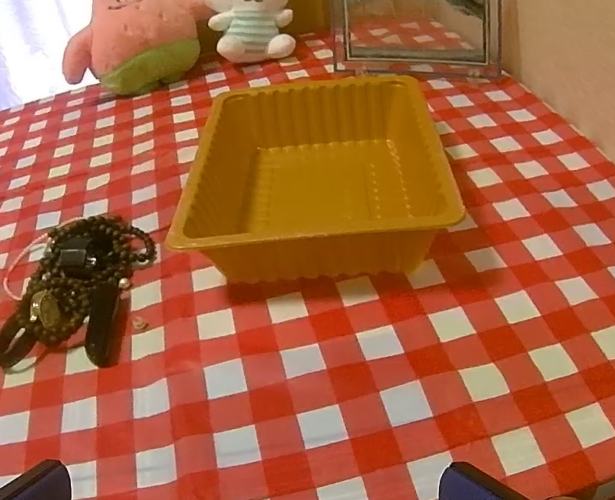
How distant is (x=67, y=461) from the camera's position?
1.096 feet

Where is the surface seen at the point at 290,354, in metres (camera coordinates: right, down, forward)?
(-0.011, 0.072, 0.388)

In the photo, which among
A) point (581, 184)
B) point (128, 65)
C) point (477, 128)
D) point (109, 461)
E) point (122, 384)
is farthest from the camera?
point (128, 65)

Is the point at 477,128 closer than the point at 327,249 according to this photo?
No

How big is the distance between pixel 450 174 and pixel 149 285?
25.9 centimetres

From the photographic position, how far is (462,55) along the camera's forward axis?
27.23 inches

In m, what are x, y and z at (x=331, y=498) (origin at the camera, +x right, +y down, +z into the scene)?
(0.015, 0.139, 0.299)

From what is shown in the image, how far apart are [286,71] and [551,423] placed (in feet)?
2.010

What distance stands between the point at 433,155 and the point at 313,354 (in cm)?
19.1

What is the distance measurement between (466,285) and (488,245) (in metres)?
0.056

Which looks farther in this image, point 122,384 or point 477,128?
point 477,128

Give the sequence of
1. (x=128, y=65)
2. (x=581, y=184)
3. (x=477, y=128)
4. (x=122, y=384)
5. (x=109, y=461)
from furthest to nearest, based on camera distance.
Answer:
(x=128, y=65)
(x=477, y=128)
(x=581, y=184)
(x=122, y=384)
(x=109, y=461)

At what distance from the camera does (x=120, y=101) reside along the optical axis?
0.788m

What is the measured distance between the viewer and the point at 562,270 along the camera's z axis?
42.4cm

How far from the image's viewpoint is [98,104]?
2.598ft

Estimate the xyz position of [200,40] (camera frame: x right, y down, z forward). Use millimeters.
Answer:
(-156, -325, 822)

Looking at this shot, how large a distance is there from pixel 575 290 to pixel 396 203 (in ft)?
0.584

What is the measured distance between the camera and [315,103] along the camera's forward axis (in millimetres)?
591

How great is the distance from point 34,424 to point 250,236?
0.680ft

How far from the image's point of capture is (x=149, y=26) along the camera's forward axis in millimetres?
725

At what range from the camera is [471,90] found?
68.5cm

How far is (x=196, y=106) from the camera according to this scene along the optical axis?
0.732m

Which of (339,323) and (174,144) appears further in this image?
(174,144)
